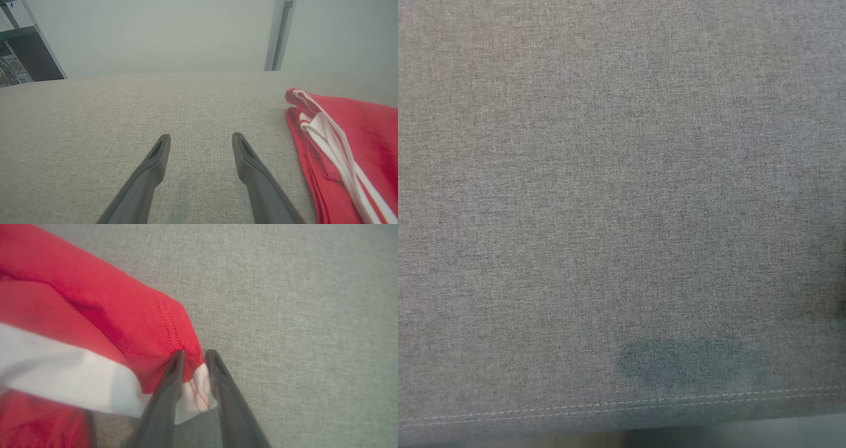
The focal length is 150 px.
camera to the garment at x=124, y=327 distance pls
In metres, please. Just the number. -> 0.081
Measure the garment at x=124, y=327 to point x=268, y=233, straight line. In metres, please. Just the number. -> 0.132
Checking: how far is point x=176, y=251 from point x=140, y=270 (metres)? Just the number. -> 0.030
How far is point x=140, y=270 from where the picture was taken (metres)? Just the number. -> 0.102
How far does point x=339, y=401 lie from the point of view of this shot (metres)? Just the number. -> 0.096
